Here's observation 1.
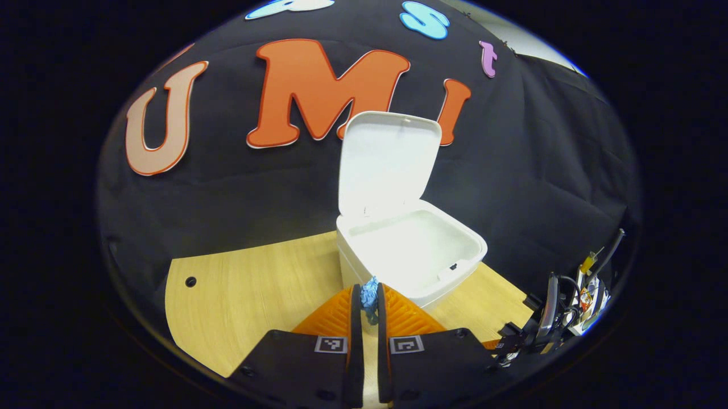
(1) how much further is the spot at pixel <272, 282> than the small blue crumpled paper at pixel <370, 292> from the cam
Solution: Roughly 12.6 inches.
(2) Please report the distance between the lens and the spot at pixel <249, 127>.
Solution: It's about 11.6 inches away.
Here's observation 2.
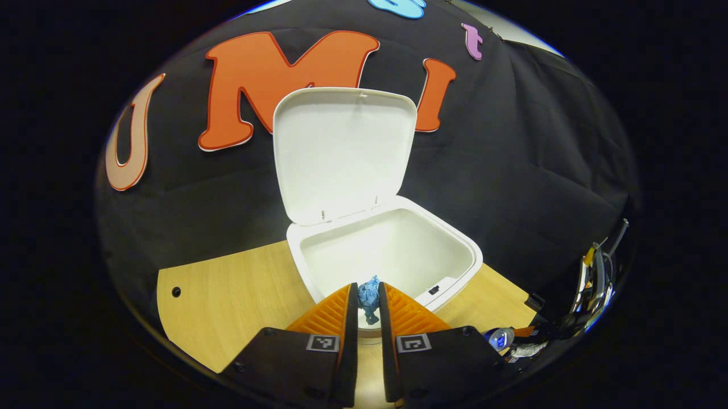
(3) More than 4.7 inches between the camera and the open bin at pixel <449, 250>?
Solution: Yes.
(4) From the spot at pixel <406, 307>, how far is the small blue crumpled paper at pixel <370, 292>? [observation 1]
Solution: The distance is about 1.3 inches.
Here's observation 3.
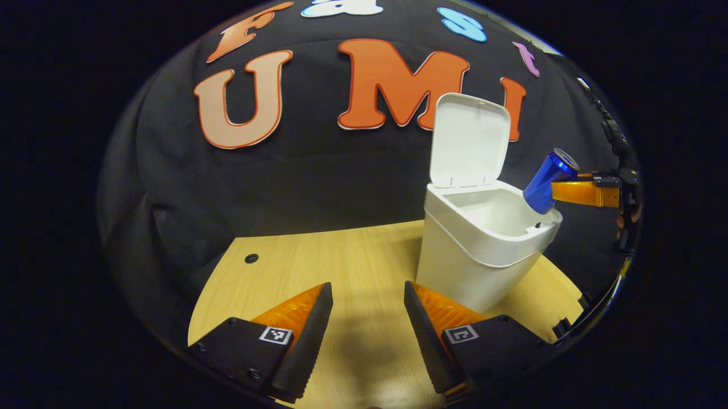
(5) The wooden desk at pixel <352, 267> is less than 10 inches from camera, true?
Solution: No.
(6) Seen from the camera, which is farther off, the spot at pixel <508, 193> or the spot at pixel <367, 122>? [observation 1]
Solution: The more distant is the spot at pixel <508, 193>.
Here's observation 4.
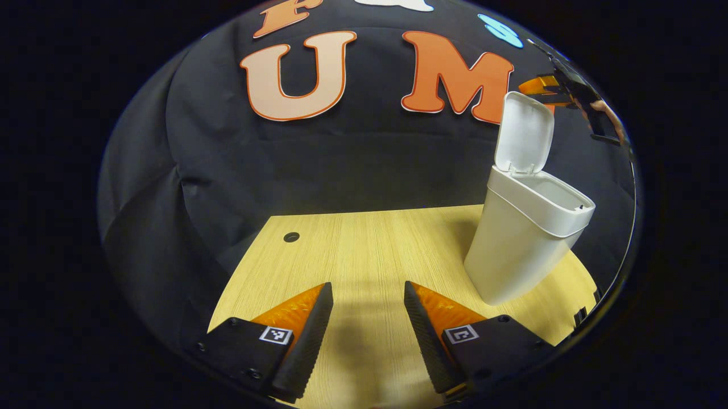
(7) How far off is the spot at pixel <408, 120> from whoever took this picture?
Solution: 16.4 inches.
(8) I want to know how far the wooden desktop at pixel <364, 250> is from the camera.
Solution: The depth is 19.5 inches.
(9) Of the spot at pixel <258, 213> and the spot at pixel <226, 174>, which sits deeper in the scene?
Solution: the spot at pixel <258, 213>
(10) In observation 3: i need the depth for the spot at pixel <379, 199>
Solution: I'd estimate 22.4 inches.
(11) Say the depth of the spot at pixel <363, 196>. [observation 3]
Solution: The spot at pixel <363, 196> sits about 21.8 inches away.
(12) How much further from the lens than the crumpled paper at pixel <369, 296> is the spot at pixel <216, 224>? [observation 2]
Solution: 9.5 inches farther.
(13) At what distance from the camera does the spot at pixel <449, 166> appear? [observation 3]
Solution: Approximately 11.6 inches.
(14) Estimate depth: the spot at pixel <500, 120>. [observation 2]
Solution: About 16.4 inches from the camera.
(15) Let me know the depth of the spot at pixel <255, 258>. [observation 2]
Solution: About 18.6 inches.
